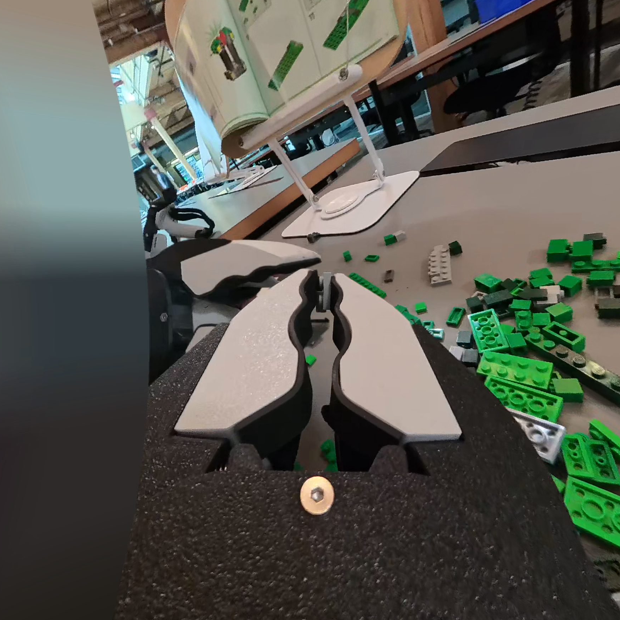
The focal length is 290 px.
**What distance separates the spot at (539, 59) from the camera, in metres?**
1.198m

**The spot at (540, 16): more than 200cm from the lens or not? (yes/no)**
no

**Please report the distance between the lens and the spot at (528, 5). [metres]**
1.004m

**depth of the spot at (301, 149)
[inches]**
137.9in

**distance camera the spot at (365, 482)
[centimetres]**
5.2cm

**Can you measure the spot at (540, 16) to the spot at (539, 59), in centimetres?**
15.1cm

